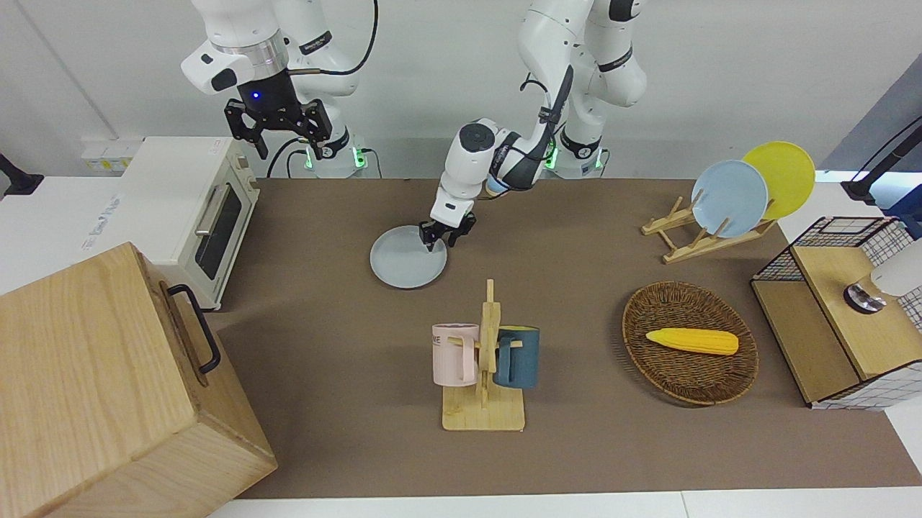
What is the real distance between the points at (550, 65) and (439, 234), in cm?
42.8
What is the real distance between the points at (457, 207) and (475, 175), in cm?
8.7
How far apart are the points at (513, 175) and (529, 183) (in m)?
0.039
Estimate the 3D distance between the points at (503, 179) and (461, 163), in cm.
12.3
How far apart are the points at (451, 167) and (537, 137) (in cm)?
18.5
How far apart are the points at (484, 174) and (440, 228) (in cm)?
20.3
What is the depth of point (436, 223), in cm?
100.4
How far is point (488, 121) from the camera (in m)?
0.910
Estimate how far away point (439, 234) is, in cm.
103.2
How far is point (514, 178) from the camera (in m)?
0.901
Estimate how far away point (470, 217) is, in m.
1.057
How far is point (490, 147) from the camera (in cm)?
82.8
